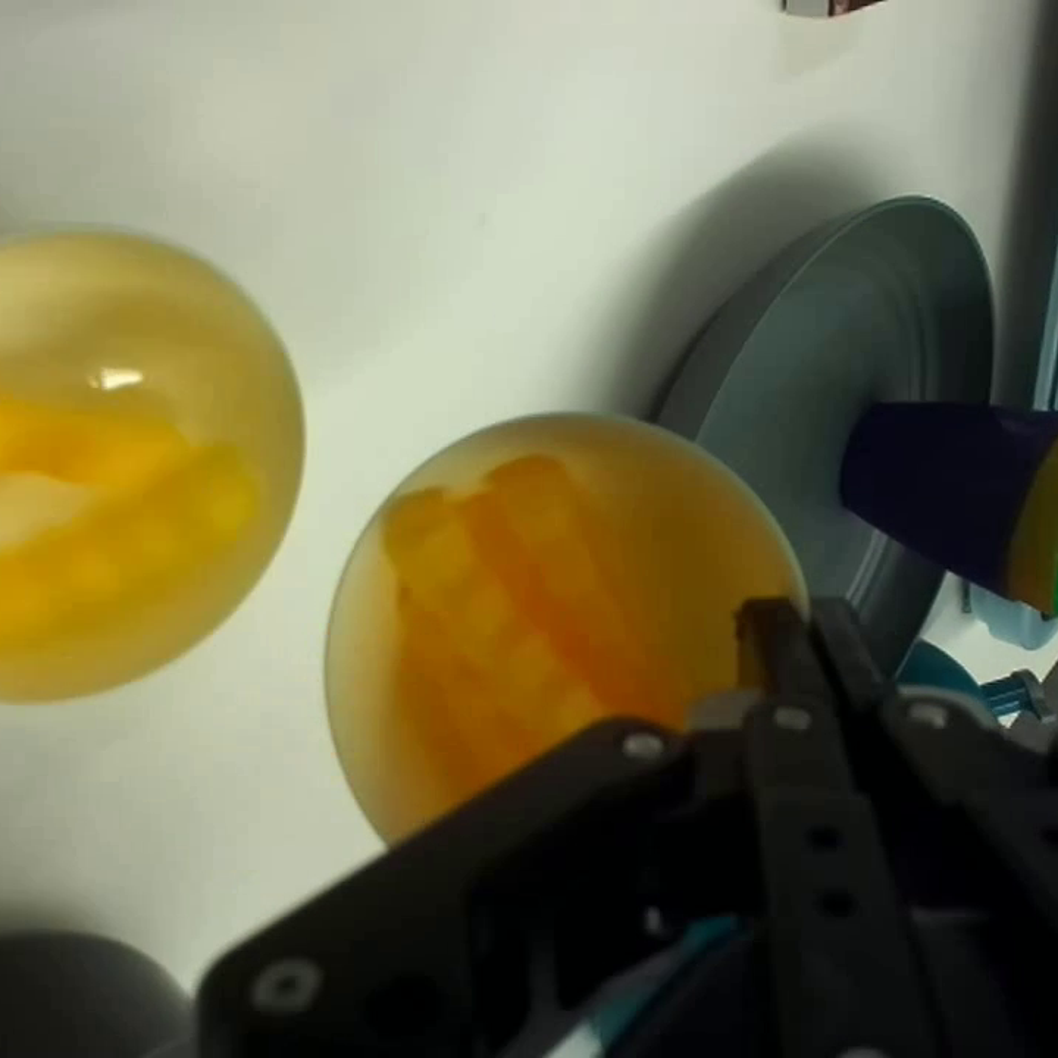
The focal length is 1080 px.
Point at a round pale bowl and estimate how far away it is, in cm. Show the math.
Location: (714, 537)
Opposite edges: (326, 681), (764, 506)
Size in the image = √((764 − 326)² + (681 − 506)²) = 472 px
Actual size ≈ 7.5 cm
Depth = focal length × actual size / size in the image = 1080 × 7.5 / 472 = 17.2 cm
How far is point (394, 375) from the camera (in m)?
0.275
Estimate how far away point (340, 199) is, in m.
0.245
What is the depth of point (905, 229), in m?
0.405
